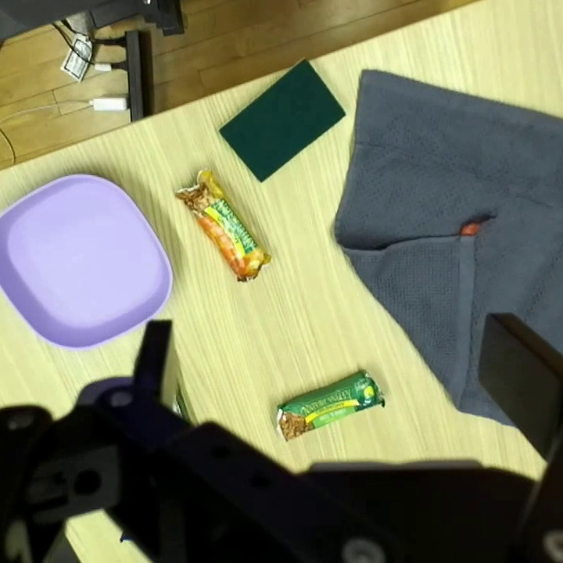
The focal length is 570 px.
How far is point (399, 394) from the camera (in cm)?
69.8
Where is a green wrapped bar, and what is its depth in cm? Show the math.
Pixel: (331, 404)
Opposite edges: (276, 422), (378, 385)
Apparent span = sqrt((378 - 276)^2 + (422 - 385)^2) = 109 px
Actual span: about 12.9 cm
Depth = focal length * actual span / apparent span = 570 * 12.9 / 109 = 67.5 cm
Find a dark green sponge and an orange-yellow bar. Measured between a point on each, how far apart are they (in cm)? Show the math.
Dark green sponge: at (284, 120), depth: about 56.9 cm
Orange-yellow bar: at (225, 227), depth: about 60.0 cm
Gap in the image plane: about 12.0 cm
Depth gap = 60.0 - 56.9 = 3.1 cm
Total distance = sqrt(gap in the image plane^2 + depth gap^2) = sqrt(12.0^2 + 3.1^2) = 12.4 cm
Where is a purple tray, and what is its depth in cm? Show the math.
Pixel: (80, 253)
Opposite edges: (32, 191), (125, 333)
Apparent span = sqrt((125 - 32)^2 + (333 - 191)^2) = 170 px
Actual span: about 18.6 cm
Depth = focal length * actual span / apparent span = 570 * 18.6 / 170 = 62.4 cm
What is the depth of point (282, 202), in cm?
61.7
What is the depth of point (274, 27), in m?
1.207
